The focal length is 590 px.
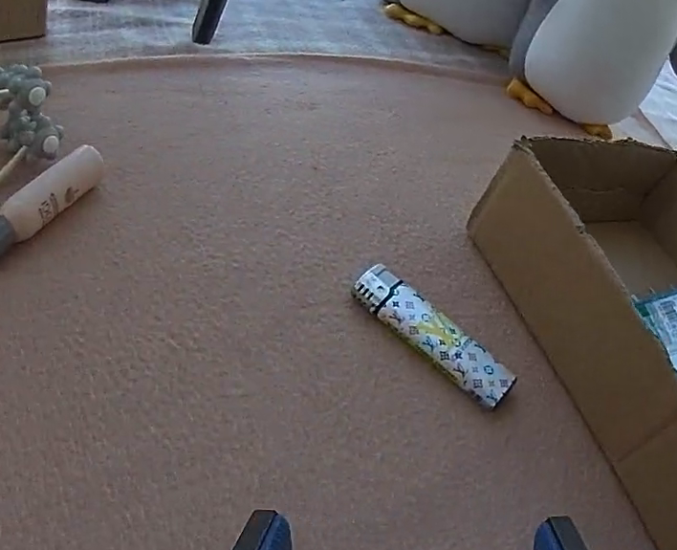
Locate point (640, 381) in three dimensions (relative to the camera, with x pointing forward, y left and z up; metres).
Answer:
(0.218, -0.125, -0.041)

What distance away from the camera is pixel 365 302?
258 mm

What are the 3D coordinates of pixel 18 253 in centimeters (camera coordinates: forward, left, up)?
(23.2, 14.1, 1.4)

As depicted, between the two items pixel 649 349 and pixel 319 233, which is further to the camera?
pixel 319 233

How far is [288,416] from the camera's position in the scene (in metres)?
0.217

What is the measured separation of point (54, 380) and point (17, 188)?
11.0 centimetres

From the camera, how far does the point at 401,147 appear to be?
0.357 m

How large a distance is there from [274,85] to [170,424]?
0.241 metres

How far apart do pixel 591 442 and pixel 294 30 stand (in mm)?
364

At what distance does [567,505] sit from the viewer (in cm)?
22.1

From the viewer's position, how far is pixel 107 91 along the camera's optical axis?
32.2 centimetres

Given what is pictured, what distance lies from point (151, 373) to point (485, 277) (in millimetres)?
174

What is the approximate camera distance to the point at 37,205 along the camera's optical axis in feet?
0.759

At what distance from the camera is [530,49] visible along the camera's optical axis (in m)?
0.435

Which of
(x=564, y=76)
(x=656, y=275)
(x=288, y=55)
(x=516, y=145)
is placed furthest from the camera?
(x=564, y=76)

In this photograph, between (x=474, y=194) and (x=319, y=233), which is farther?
(x=474, y=194)

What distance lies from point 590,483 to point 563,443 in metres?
0.022

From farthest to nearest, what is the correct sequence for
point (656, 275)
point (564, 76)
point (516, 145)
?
1. point (564, 76)
2. point (656, 275)
3. point (516, 145)

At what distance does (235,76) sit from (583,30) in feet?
0.844

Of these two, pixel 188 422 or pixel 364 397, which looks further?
pixel 364 397

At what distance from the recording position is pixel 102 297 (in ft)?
0.755

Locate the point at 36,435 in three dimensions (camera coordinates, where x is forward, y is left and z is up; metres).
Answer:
(0.185, 0.109, -0.052)

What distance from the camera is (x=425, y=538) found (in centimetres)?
19.8
